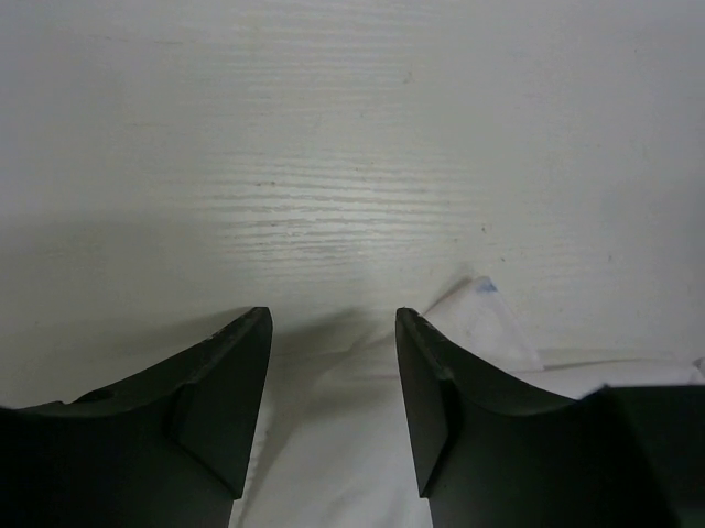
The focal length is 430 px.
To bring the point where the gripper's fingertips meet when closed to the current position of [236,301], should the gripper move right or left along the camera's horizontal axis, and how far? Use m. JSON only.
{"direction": "left", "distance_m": 0.033}

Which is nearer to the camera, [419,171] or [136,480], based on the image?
[136,480]

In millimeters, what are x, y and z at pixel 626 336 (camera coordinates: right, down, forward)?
(143, 33, 215)

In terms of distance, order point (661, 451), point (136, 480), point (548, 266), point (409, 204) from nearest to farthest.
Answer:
point (661, 451) → point (136, 480) → point (409, 204) → point (548, 266)

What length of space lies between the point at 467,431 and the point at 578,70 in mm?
199

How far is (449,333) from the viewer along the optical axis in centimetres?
18.0

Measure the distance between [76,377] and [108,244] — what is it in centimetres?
4.3

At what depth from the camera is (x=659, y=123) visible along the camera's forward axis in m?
0.216

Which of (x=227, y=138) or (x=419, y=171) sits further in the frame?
(x=419, y=171)

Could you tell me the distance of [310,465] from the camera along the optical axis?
162mm

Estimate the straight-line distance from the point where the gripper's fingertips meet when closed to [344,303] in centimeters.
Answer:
1.5

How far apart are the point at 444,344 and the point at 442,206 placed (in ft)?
0.281

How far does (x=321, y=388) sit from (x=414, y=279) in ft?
0.185

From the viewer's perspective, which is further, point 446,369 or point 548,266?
point 548,266

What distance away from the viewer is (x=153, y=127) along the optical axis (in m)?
0.139

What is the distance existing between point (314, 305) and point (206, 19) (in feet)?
0.344

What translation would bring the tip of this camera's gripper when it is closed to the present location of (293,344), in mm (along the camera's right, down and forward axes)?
(-14, 11, 8)

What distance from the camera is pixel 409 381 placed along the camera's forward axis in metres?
0.123

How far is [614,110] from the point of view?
0.675 feet

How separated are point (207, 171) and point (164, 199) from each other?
0.056 ft

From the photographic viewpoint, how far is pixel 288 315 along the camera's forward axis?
0.513 ft

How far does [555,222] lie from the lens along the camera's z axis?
0.644ft

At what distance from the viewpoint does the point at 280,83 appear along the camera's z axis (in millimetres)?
152

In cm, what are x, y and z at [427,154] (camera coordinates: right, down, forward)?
(3.4, -4.7, 17.3)

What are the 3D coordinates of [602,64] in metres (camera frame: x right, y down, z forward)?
(0.123, -0.098, 0.202)

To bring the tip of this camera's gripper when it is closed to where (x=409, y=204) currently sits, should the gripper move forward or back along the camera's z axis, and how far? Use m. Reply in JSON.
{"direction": "forward", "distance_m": 0.021}

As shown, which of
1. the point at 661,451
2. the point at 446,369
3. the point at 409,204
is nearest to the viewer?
the point at 661,451
